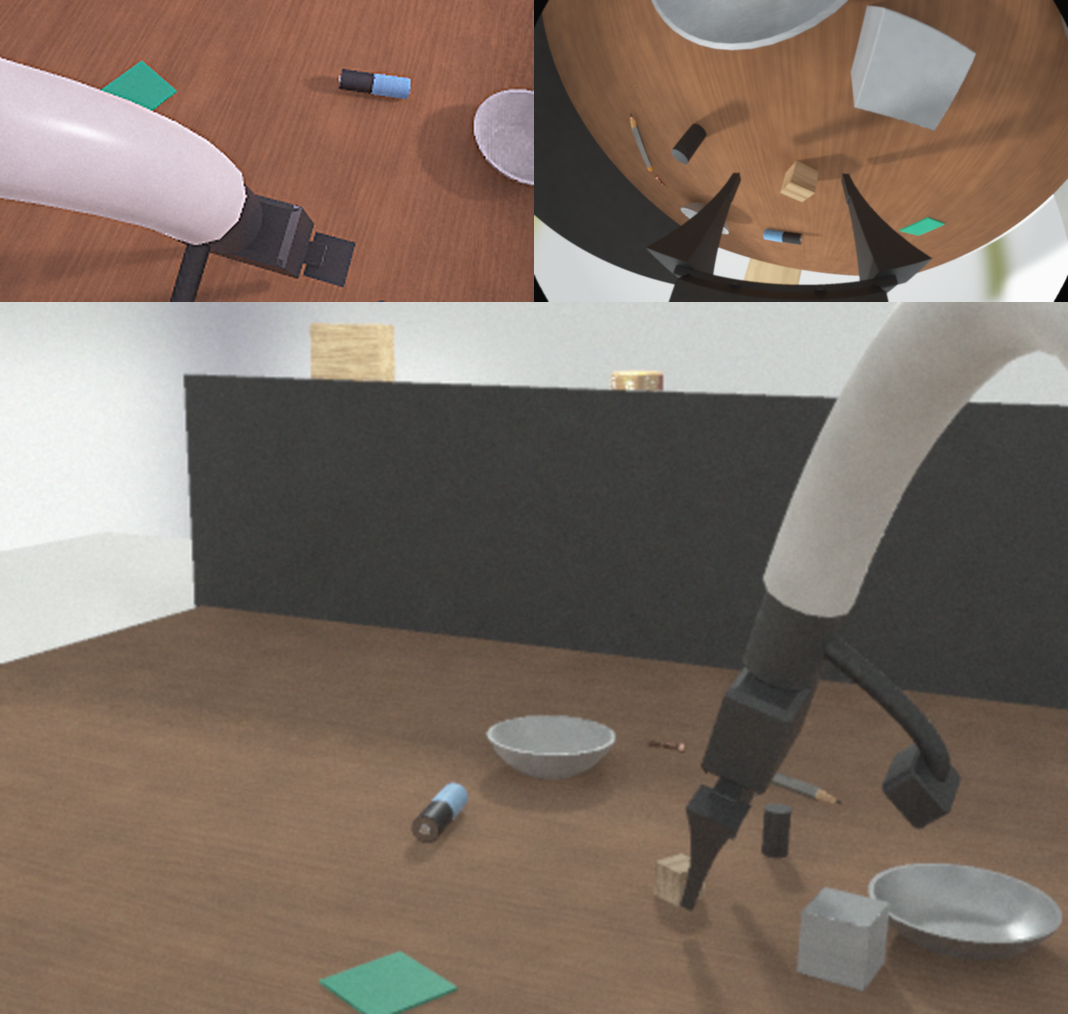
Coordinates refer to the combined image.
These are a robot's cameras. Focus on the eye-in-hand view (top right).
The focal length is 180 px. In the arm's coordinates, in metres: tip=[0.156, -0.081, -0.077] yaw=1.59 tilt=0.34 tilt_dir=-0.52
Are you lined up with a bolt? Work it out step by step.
Bolt: at (657, 177)
Spot straight below the gripper: (795, 158)
Offset right in the image ≈ -0.272 m
Offset up in the image ≈ -0.112 m
Image right, in the arm's axes = (cos(yaw), sin(yaw)) = (cos(1.59), sin(1.59)) = (-0.019, 1.000)
Image up, in the arm's axes = (-sin(yaw), cos(yaw)) = (-1.000, -0.019)
Move = offset right × image right + offset up × image up = -0.272 × (-0.019, 1.000) + (-0.112) × (-1.000, -0.019) = (0.117, -0.270) m
Target = tip + move = (0.156, -0.081) + (0.117, -0.270) = (0.273, -0.351) m
Distance to move = √(0.117² + (-0.270)²) = 0.294 m
Lined up (within 0.02 m)? 0.294 ≥ 0.02, so no
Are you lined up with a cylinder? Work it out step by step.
Cylinder: at (689, 143)
Spot straight below the gripper: (795, 158)
Offset right in the image ≈ -0.087 m
Offset up in the image ≈ 0.026 m
Image right, in the arm's axes = (cos(yaw), sin(yaw)) = (cos(1.59), sin(1.59)) = (-0.019, 1.000)
Image up, in the arm's axes = (-sin(yaw), cos(yaw)) = (-1.000, -0.019)
Move = offset right × image right + offset up × image up = -0.087 × (-0.019, 1.000) + 0.026 × (-1.000, -0.019) = (-0.024, -0.087) m
Target = tip + move = (0.156, -0.081) + (-0.024, -0.087) = (0.132, -0.168) m
Distance to move = √((-0.024)² + (-0.087)²) = 0.090 m
Lined up (within 0.02 m)? 0.090 ≥ 0.02, so no
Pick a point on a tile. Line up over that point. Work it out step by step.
Tile: at (922, 226)
Spot straight below the gripper: (795, 158)
Offset right in the image ≈ 0.191 m
Offset up in the image ≈ -0.117 m
Image right, in the arm's axes = (cos(yaw), sin(yaw)) = (cos(1.59), sin(1.59)) = (-0.019, 1.000)
Image up, in the arm's axes = (-sin(yaw), cos(yaw)) = (-1.000, -0.019)
Move = offset right × image right + offset up × image up = 0.191 × (-0.019, 1.000) + (-0.117) × (-1.000, -0.019) = (0.113, 0.193) m
Target = tip + move = (0.156, -0.081) + (0.113, 0.193) = (0.269, 0.112) m
Distance to move = √(0.113² + 0.193²) = 0.224 m
Lined up before the move (within 0.02 m)? 0.224 ≥ 0.02, so no
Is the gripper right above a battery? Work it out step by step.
Battery: at (783, 236)
Spot straight below the gripper: (795, 158)
Offset right in the image ≈ -0.026 m
Offset up in the image ≈ -0.204 m
Image right, in the arm's axes = (cos(yaw), sin(yaw)) = (cos(1.59), sin(1.59)) = (-0.019, 1.000)
Image up, in the arm's axes = (-sin(yaw), cos(yaw)) = (-1.000, -0.019)
Move = offset right × image right + offset up × image up = -0.026 × (-0.019, 1.000) + (-0.204) × (-1.000, -0.019) = (0.204, -0.022) m
Target = tip + move = (0.156, -0.081) + (0.204, -0.022) = (0.360, -0.103) m
Distance to move = √(0.204² + (-0.022)²) = 0.205 m
Lined up (within 0.02 m)? 0.205 ≥ 0.02, so no
